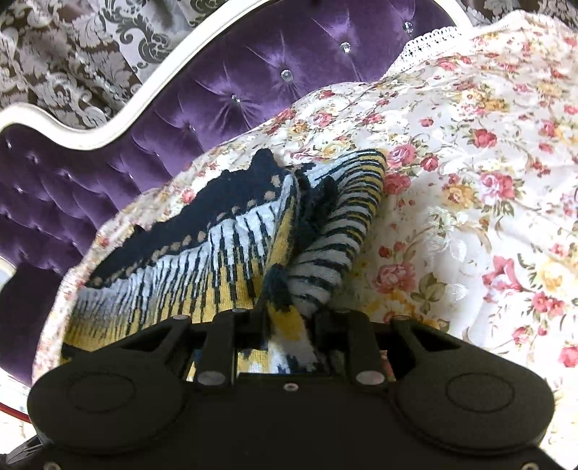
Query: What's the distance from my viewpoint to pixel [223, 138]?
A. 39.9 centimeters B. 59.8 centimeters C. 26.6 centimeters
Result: A
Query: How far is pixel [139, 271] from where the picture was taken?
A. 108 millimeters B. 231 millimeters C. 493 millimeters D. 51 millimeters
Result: B
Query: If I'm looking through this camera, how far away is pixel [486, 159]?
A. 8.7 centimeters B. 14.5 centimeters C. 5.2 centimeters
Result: B
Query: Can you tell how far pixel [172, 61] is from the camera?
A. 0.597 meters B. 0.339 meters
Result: B
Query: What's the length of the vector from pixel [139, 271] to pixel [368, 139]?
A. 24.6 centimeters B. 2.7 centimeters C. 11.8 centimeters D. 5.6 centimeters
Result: A
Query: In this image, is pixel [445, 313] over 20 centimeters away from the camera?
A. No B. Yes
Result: A
